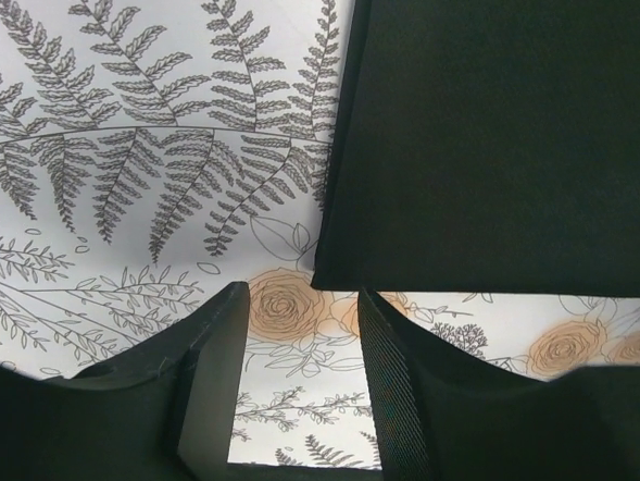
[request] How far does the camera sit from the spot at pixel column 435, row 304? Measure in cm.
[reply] Roughly 18.9 centimeters from the viewpoint.
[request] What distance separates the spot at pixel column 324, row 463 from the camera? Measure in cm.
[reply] Approximately 24.3 centimeters.
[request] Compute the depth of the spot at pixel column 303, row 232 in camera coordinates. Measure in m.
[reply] Its depth is about 0.161 meters.
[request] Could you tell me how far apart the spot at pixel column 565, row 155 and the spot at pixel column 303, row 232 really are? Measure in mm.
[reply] Roughly 99 millimeters in a straight line.
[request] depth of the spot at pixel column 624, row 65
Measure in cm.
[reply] Estimated at 14.2 centimeters.
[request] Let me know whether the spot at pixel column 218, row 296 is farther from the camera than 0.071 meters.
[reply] yes
